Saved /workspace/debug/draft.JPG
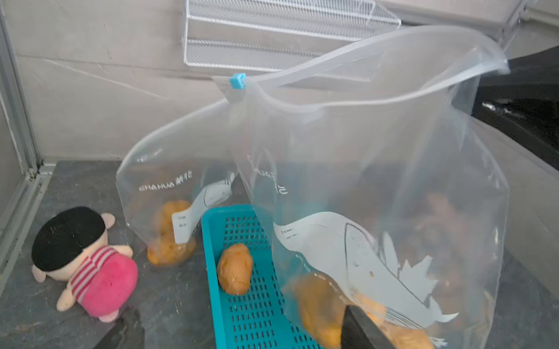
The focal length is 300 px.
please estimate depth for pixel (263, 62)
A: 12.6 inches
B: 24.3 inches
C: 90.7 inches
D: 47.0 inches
B
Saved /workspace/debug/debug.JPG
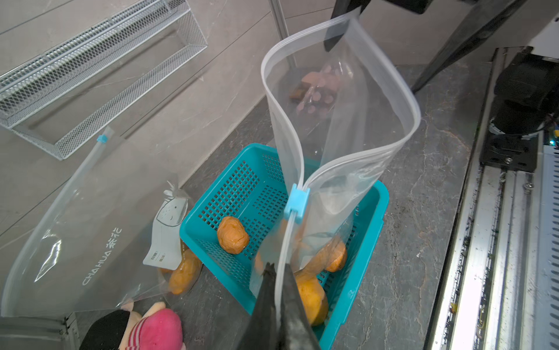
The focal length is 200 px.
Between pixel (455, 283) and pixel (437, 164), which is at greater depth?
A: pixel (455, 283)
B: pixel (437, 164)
B
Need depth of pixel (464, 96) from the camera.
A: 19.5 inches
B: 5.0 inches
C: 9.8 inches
A
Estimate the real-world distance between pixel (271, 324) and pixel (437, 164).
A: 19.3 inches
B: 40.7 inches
A
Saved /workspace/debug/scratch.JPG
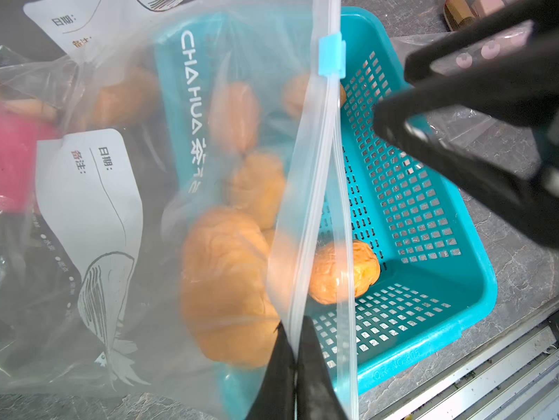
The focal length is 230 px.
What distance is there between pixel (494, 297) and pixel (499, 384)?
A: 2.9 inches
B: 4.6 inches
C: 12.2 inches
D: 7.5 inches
D
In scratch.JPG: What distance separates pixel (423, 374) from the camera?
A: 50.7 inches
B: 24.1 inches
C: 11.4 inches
C
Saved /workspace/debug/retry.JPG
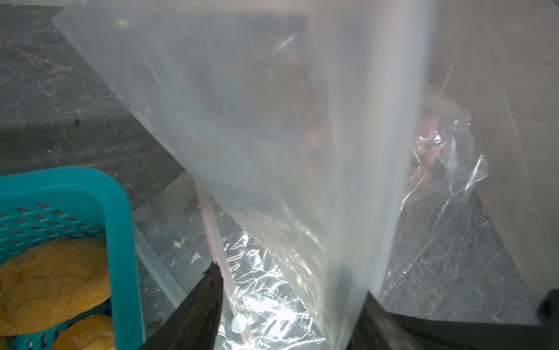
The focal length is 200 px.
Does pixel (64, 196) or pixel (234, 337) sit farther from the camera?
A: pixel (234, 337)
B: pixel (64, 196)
A
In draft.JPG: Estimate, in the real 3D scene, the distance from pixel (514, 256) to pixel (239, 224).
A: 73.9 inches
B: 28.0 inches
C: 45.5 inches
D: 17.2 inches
B
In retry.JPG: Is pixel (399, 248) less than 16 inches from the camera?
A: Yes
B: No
A
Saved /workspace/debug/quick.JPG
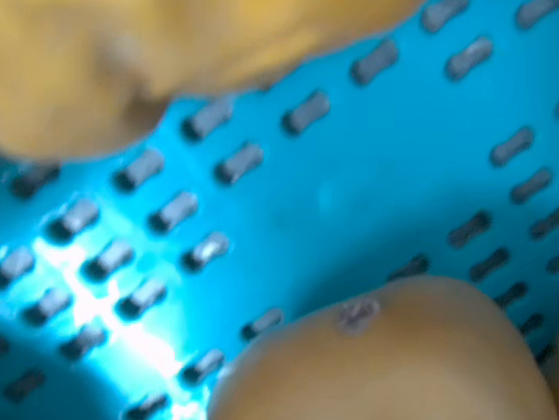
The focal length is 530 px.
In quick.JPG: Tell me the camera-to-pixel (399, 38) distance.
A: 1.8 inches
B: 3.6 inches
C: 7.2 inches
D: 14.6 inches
B
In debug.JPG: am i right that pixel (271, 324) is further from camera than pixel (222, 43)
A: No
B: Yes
A
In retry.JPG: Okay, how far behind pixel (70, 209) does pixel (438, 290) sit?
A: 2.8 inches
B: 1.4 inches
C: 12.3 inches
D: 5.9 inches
D
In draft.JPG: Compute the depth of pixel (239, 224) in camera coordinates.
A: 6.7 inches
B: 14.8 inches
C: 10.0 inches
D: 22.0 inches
D
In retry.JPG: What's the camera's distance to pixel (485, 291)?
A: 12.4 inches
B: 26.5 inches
A
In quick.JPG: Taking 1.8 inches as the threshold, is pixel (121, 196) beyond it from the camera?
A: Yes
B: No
A
